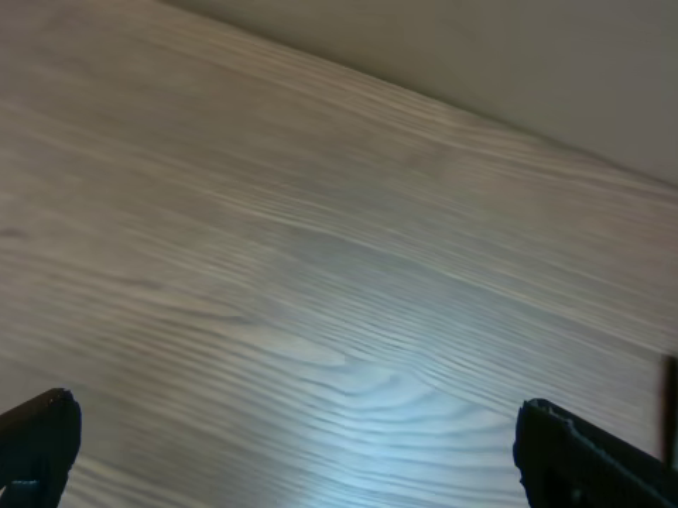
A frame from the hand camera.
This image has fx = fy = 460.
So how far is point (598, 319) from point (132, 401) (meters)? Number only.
0.361
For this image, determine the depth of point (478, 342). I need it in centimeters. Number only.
35.9
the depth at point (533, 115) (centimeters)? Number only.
41.7
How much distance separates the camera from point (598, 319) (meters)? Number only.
0.385
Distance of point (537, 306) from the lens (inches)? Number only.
14.9
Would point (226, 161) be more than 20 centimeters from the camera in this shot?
Yes
